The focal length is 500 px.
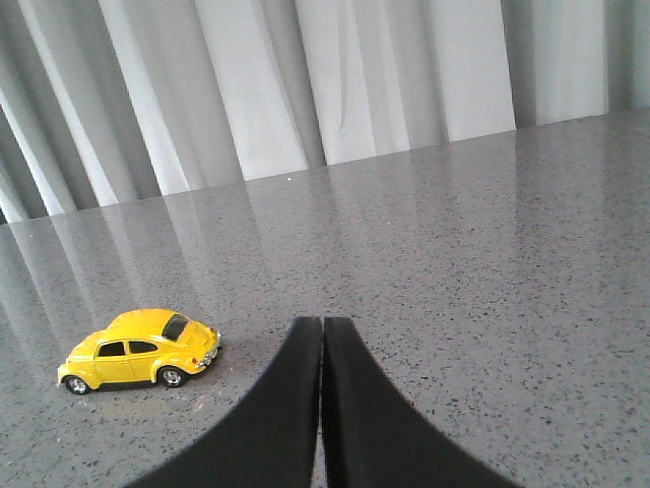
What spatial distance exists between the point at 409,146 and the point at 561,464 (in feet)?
1.868

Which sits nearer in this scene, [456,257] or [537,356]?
[537,356]

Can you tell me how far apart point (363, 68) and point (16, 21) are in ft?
1.611

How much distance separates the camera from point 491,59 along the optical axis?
0.672m

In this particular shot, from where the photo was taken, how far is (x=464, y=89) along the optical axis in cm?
69.4

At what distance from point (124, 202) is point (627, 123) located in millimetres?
722

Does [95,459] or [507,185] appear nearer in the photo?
[95,459]

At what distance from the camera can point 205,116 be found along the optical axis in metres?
0.753

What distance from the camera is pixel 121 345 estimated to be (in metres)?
0.324

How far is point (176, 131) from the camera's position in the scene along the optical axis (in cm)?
74.7

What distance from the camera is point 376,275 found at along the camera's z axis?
401 mm

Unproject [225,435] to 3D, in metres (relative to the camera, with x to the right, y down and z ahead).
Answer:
(-0.013, 0.027, 0.067)

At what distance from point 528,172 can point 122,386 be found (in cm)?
44.7

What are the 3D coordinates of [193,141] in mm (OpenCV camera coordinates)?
(-196, -138, 766)

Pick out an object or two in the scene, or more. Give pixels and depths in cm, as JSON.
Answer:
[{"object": "beetle", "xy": [138, 350], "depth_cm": 32.2}]

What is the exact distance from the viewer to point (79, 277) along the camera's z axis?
52.5 cm

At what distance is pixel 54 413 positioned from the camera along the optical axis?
32.3cm

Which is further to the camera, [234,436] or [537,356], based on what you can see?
[537,356]
